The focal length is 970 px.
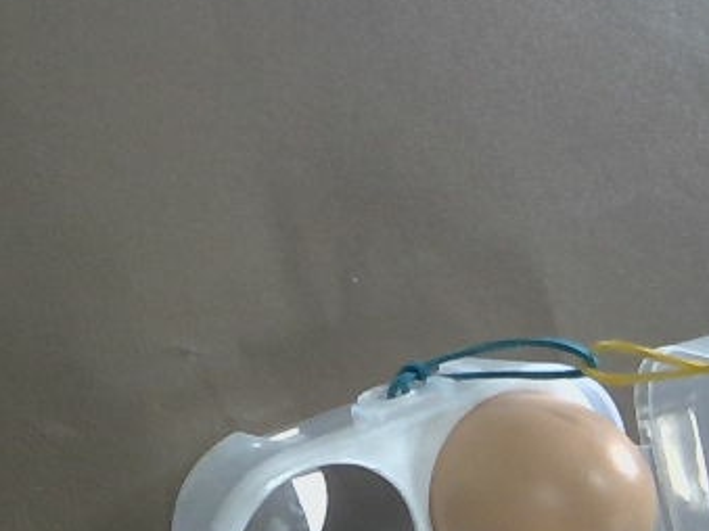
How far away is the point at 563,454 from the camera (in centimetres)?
19.8

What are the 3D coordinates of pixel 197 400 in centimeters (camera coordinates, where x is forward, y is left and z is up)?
(21.8, 3.5, -3.0)

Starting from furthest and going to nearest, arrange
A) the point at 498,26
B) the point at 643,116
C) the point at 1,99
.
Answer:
the point at 643,116 → the point at 498,26 → the point at 1,99

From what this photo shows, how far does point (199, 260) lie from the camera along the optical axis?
0.22 m

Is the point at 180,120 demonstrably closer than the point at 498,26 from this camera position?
Yes

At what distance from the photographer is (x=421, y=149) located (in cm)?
24.2

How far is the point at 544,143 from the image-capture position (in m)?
0.26

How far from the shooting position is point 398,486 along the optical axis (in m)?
0.21

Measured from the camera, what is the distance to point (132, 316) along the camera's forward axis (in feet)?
0.69

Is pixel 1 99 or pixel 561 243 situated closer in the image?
pixel 1 99

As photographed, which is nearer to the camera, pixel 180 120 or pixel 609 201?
pixel 180 120

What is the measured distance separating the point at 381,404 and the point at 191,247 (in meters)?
0.06

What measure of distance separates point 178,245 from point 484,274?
3.16 inches

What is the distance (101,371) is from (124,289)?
18mm

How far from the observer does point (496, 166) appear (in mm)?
251

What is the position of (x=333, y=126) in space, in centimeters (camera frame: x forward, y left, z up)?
(23.1, 0.5, 3.3)

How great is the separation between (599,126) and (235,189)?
0.11m

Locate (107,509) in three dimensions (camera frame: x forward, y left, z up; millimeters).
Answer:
(210, 53, -52)

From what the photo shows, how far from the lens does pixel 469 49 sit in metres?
0.25

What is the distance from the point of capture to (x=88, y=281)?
20.7cm

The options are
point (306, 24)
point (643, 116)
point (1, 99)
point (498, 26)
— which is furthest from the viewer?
point (643, 116)

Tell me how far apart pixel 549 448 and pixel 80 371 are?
0.324ft
